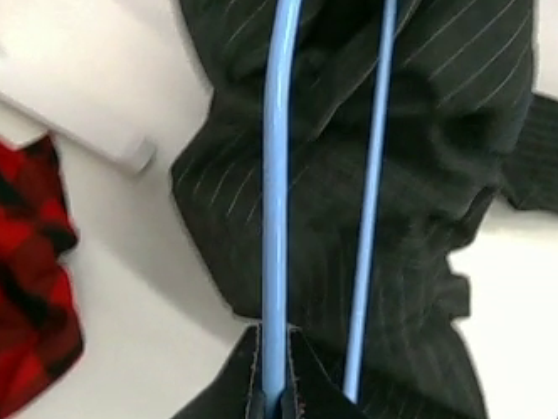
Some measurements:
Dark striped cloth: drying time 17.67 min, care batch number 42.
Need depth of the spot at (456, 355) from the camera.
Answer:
About 0.411 meters
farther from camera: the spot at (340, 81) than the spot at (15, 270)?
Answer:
No
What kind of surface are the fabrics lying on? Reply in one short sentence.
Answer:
They are on a plain, pale, whitish surface.
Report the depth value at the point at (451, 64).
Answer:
About 0.293 meters
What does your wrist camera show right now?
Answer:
Two blue rod-like lengths, possibly parts of a hanger, are close to the camera in front of a dark pinstriped cloth, with a red and black checked cloth and a white object to the left on a pale surface.
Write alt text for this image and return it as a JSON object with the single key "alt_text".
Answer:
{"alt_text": "Close view of blue rod-like lengths above dark pinstriped fabric, with red and black checked fabric at the left edge"}
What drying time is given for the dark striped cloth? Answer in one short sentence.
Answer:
The drying time given is 17.67 min.
